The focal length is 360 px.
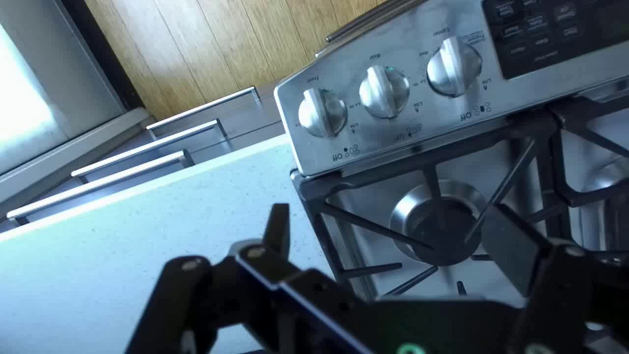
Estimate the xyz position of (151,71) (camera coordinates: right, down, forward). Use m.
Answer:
(-0.597, -0.384, 1.297)

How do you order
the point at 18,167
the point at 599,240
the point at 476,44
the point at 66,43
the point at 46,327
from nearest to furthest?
the point at 476,44 < the point at 599,240 < the point at 46,327 < the point at 18,167 < the point at 66,43

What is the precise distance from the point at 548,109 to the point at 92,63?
1437 mm

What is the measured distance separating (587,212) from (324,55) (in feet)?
1.23

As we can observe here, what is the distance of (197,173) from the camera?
0.44 meters

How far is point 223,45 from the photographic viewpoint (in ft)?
4.07

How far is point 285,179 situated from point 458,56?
0.23 meters

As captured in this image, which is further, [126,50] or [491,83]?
[126,50]

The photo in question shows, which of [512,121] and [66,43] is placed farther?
[66,43]

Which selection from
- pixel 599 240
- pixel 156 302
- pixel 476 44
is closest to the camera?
pixel 156 302

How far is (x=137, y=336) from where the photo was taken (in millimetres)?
82

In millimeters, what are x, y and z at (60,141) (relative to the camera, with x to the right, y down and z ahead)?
(-780, -111, 1094)

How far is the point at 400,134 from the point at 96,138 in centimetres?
103.3

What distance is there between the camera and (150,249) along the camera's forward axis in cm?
49.4

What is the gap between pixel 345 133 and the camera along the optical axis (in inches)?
15.28

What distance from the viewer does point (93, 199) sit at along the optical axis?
52.0 cm

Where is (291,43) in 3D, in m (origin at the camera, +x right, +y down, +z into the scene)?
(-0.091, -0.462, 1.231)

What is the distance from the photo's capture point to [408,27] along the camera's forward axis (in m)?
0.36

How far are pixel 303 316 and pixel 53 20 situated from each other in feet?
5.00

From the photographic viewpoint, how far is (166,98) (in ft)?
4.36

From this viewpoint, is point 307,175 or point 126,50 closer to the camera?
point 307,175

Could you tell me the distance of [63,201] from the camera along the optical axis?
20.87 inches

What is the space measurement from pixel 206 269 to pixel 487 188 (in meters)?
0.37
